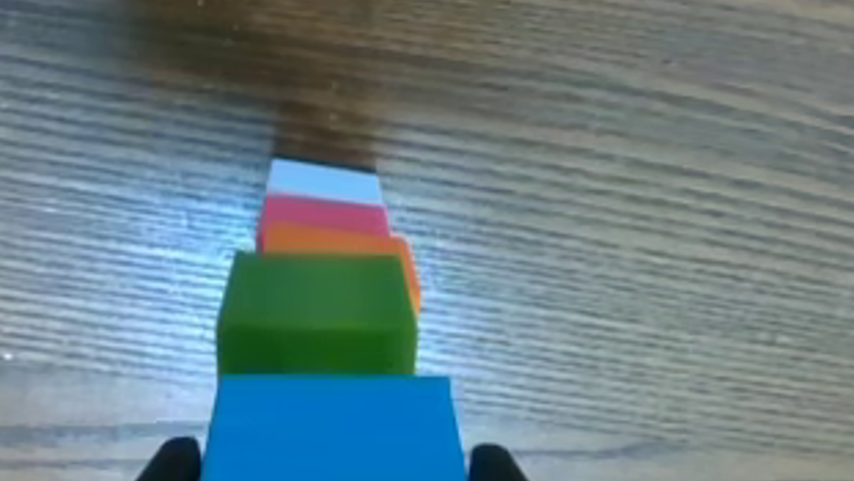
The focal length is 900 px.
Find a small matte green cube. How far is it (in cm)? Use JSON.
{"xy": [317, 317], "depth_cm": 12.1}
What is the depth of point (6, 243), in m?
0.219
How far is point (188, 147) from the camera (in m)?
0.213
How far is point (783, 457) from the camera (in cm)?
23.7
